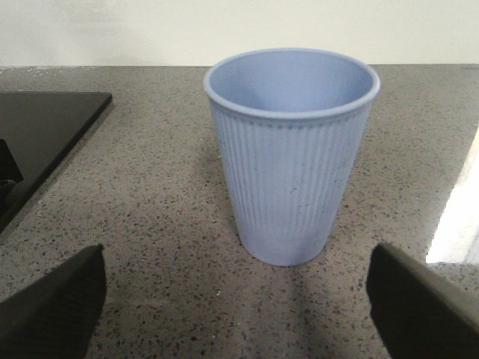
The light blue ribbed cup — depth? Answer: 21.1 centimetres
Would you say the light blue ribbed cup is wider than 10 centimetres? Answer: no
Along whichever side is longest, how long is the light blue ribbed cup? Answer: 11.0 centimetres
